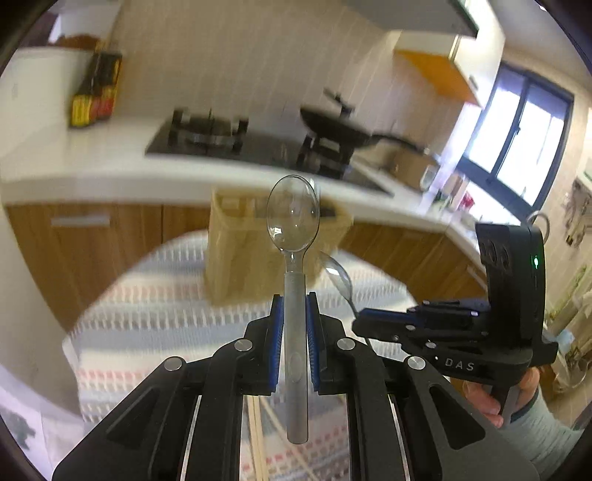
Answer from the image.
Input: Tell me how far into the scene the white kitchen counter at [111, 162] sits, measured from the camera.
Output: 277 mm
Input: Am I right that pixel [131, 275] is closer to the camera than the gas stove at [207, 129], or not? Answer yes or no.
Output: yes
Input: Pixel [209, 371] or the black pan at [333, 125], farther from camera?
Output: the black pan at [333, 125]
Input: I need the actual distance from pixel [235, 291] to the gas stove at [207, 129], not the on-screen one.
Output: 459 mm
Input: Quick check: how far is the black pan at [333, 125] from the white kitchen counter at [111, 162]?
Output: 597 mm
